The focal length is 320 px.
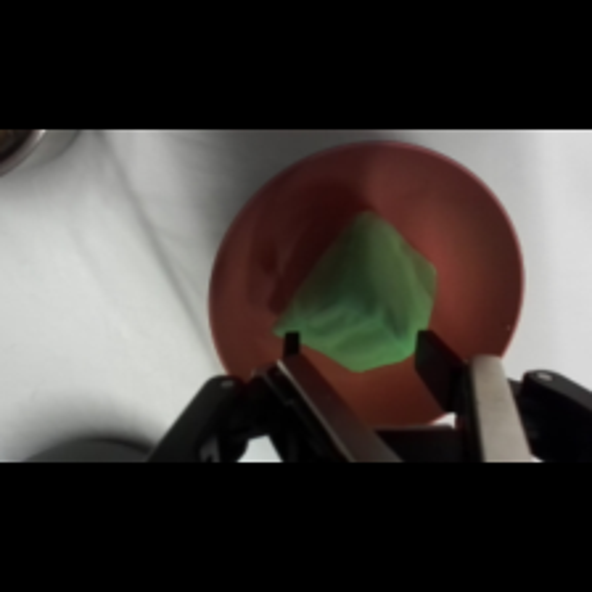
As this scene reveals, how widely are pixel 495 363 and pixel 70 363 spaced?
0.275 meters

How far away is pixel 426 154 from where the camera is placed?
0.153 meters

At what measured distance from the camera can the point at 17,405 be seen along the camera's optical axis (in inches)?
9.86

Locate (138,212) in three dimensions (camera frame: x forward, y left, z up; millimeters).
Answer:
(211, 104, 58)

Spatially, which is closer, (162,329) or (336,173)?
(336,173)

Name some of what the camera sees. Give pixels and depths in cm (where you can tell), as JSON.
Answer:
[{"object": "pink bowl", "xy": [469, 225], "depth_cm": 18.0}, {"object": "green triangle", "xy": [363, 297]}]

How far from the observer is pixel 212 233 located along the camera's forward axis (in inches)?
8.54

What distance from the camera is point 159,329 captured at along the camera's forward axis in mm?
236

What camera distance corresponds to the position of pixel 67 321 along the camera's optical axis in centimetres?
23.1

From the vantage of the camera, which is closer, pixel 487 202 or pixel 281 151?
pixel 487 202

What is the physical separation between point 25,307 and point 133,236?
97 millimetres

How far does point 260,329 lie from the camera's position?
0.219m

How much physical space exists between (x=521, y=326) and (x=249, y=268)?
0.214 metres

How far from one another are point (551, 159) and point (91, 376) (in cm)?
36.1

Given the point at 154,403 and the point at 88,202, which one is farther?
the point at 154,403

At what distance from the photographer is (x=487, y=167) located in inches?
8.32

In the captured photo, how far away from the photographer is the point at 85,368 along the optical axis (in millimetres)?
243

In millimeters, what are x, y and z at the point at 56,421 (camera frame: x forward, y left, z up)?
(256, 193, -98)
